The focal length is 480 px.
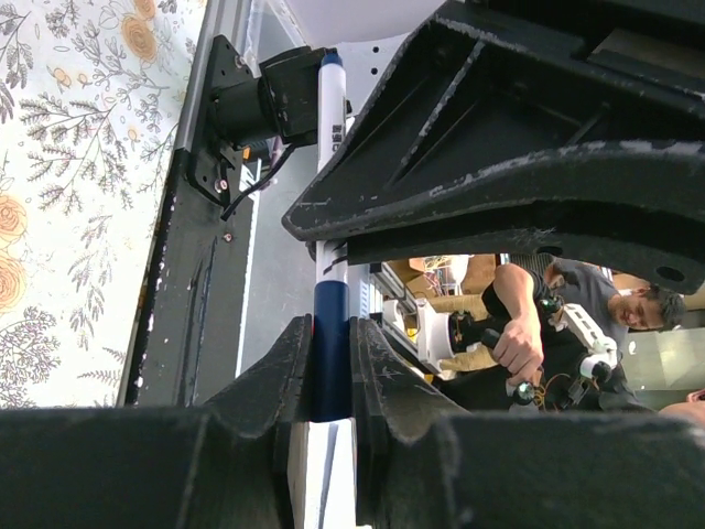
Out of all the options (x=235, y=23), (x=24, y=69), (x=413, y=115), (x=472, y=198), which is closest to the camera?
(x=472, y=198)

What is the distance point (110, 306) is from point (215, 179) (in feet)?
0.596

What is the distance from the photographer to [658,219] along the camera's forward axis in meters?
0.130

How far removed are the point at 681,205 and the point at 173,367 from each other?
15.18 inches

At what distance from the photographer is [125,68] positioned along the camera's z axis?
1.315ft

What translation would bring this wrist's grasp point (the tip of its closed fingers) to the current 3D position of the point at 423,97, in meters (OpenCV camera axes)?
(0.027, -0.073, 0.001)

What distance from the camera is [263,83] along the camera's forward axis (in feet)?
1.532

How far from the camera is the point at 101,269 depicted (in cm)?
35.0

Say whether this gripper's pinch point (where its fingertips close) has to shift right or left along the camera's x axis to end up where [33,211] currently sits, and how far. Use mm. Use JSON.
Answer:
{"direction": "left", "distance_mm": 205}

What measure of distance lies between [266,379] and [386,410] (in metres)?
0.027

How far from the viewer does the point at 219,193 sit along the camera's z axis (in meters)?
0.484

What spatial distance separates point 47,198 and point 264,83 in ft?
0.733

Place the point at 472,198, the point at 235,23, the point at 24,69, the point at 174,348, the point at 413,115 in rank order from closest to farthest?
the point at 472,198
the point at 413,115
the point at 24,69
the point at 174,348
the point at 235,23

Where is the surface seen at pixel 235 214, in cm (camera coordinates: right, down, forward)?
(-12.8, -5.4, 51.3)

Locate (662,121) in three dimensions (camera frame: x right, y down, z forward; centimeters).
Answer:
(7.1, -3.3, 10.9)

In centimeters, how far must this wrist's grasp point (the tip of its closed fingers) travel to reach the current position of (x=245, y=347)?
37.2

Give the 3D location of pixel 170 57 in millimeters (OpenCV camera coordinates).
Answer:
(-178, -202, 458)

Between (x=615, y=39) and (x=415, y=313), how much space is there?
1001 mm

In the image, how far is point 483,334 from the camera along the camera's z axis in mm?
1074

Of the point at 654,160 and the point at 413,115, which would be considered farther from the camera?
the point at 413,115

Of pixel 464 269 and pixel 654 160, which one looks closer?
pixel 654 160

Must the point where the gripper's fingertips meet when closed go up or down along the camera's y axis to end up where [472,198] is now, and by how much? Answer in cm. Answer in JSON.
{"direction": "up", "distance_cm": 3.8}

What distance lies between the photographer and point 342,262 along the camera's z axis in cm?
14.7

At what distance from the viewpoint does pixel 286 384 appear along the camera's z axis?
8.9 cm

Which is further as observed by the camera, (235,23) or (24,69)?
(235,23)

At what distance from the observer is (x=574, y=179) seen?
11.7 cm

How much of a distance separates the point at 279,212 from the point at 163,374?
27.7 cm
